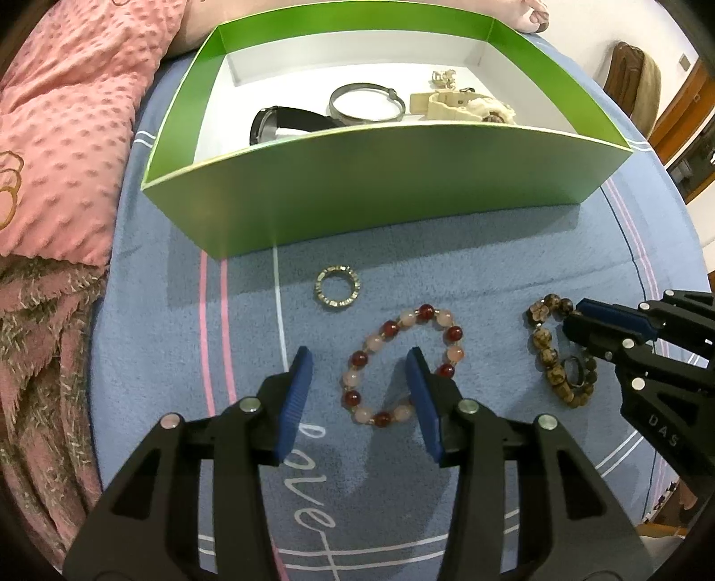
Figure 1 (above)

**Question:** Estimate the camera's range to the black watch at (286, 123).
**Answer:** 161 mm

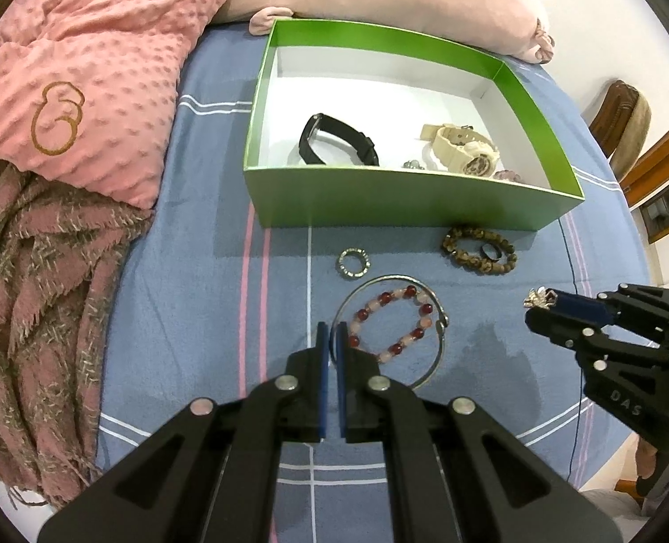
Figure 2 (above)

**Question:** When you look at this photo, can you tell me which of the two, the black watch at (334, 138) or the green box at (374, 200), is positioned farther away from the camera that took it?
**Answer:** the black watch

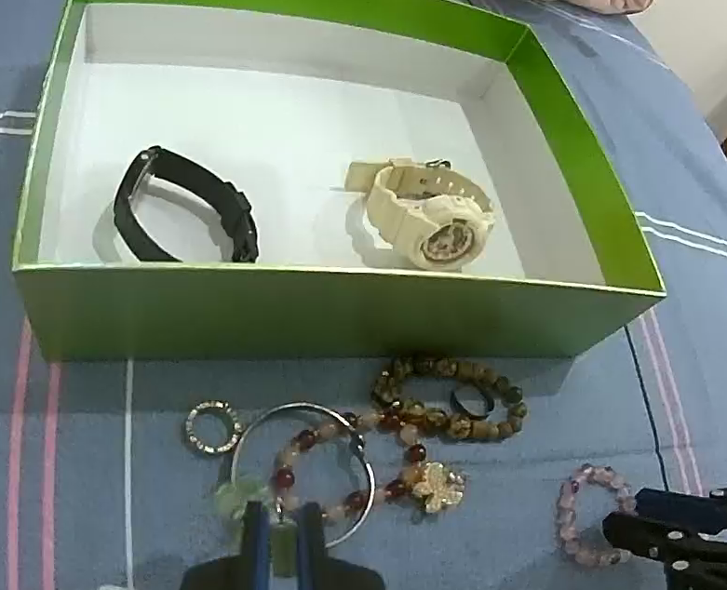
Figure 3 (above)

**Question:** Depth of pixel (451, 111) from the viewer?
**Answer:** 375 mm

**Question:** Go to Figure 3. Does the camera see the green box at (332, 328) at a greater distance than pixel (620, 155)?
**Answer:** no

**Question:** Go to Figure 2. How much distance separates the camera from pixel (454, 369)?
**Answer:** 181 mm

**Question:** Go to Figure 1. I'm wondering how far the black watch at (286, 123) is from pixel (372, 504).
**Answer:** 234 mm

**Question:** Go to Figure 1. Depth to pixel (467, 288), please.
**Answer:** 140 mm

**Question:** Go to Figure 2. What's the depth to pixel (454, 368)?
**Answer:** 182 mm

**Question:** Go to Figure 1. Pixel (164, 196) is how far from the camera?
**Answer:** 82 mm

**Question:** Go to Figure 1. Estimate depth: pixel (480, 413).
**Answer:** 71 mm

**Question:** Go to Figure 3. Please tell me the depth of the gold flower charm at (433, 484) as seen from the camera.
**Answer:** 228 mm

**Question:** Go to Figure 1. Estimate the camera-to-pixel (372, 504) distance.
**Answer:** 105 mm

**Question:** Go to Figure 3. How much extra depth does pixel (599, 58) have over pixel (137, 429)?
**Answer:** 339 mm

